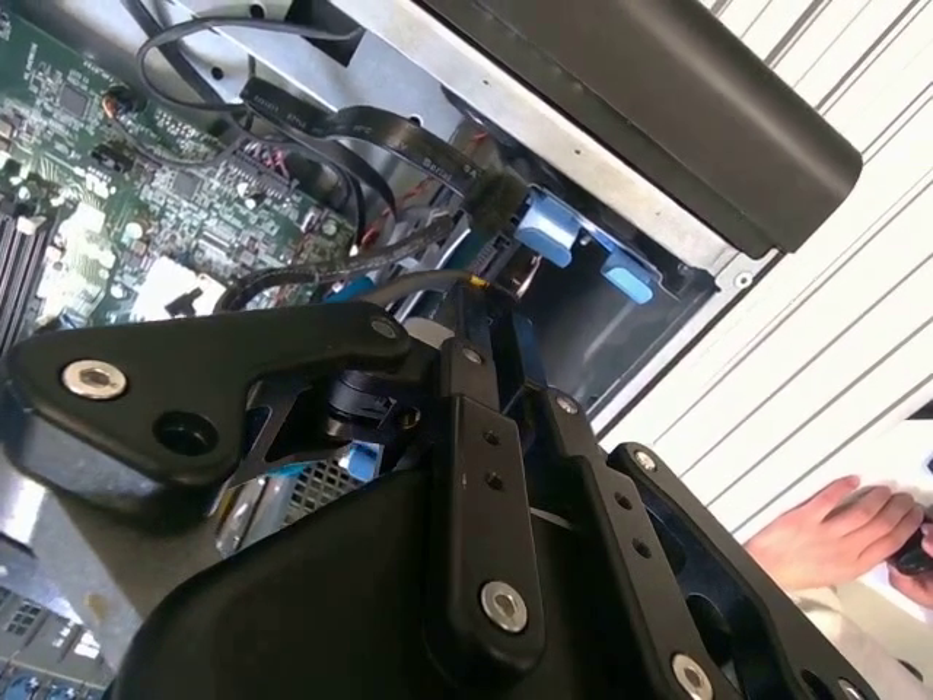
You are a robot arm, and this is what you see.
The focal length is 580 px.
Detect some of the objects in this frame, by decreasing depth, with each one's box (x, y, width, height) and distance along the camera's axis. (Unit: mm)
- green circuit board: [0, 6, 354, 319]; 303 mm
- blue plastic latch: [602, 251, 53, 54]; 168 mm
- blue plastic latch: [516, 191, 64, 77]; 161 mm

